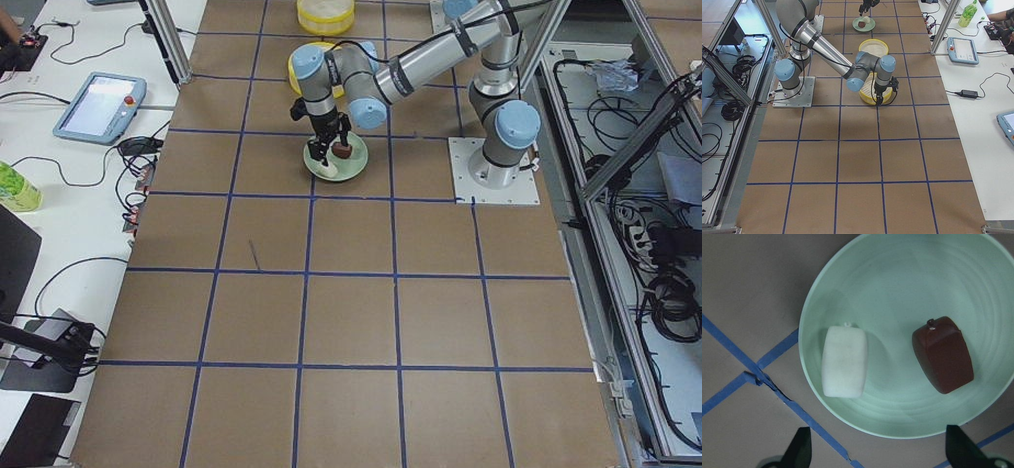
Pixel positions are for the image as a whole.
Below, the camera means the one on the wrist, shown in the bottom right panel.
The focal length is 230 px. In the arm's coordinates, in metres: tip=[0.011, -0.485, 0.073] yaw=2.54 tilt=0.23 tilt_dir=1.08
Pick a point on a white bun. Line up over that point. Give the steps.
White bun: pixel (844, 361)
Where the gripper would land: (869, 384)
Error right in the picture ≈ -0.022 m
Error up in the picture ≈ 0.041 m
Picture right, in the arm's axes = (cos(yaw), sin(yaw)) = (cos(2.54), sin(2.54)) = (-0.824, 0.566)
Picture up, in the arm's axes = (-sin(yaw), cos(yaw)) = (-0.566, -0.824)
Move = error right × picture right + error up × picture up = -0.022 × (-0.824, 0.566) + 0.041 × (-0.566, -0.824) = (-0.005, -0.046) m
New position = tip + move = (0.011, -0.485) + (-0.005, -0.046) = (0.006, -0.531) m
Distance to move = √((-0.005)² + (-0.046)²) = 0.046 m
Lined up already (within 0.02 m)? 0.046 ≥ 0.02, so no
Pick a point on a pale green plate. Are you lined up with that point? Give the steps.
Pale green plate: pixel (897, 292)
Where the gripper would land: (869, 384)
Error right in the picture ≈ 0.025 m
Error up in the picture ≈ 0.089 m
Picture right, in the arm's axes = (cos(yaw), sin(yaw)) = (cos(2.54), sin(2.54)) = (-0.824, 0.566)
Picture up, in the arm's axes = (-sin(yaw), cos(yaw)) = (-0.566, -0.824)
Move = error right × picture right + error up × picture up = 0.025 × (-0.824, 0.566) + 0.089 × (-0.566, -0.824) = (-0.071, -0.059) m
New position = tip + move = (0.011, -0.485) + (-0.071, -0.059) = (-0.060, -0.544) m
Distance to move = √((-0.071)² + (-0.059)²) = 0.092 m
Lined up (within 0.02 m)? 0.092 ≥ 0.02, so no
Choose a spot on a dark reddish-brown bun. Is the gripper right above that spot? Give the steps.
Dark reddish-brown bun: pixel (944, 360)
Where the gripper would land: (869, 384)
Error right in the picture ≈ 0.056 m
Error up in the picture ≈ 0.040 m
Picture right, in the arm's axes = (cos(yaw), sin(yaw)) = (cos(2.54), sin(2.54)) = (-0.824, 0.566)
Picture up, in the arm's axes = (-sin(yaw), cos(yaw)) = (-0.566, -0.824)
Move = error right × picture right + error up × picture up = 0.056 × (-0.824, 0.566) + 0.040 × (-0.566, -0.824) = (-0.069, -0.001) m
New position = tip + move = (0.011, -0.485) + (-0.069, -0.001) = (-0.058, -0.486) m
Distance to move = √((-0.069)² + (-0.001)²) = 0.069 m
Lined up (within 0.02 m)? 0.069 ≥ 0.02, so no
